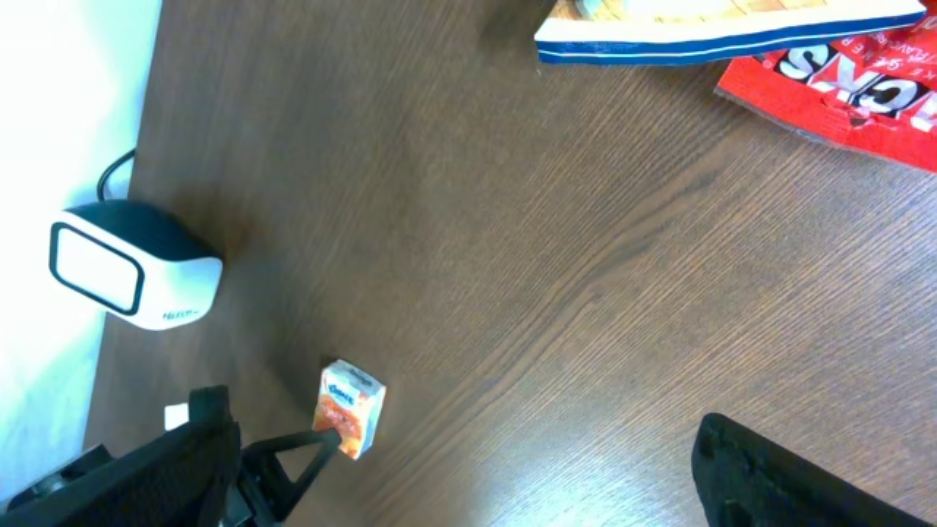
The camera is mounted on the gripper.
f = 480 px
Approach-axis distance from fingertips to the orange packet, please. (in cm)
approximately 25.3 cm

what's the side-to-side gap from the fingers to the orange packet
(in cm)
9.7 cm left

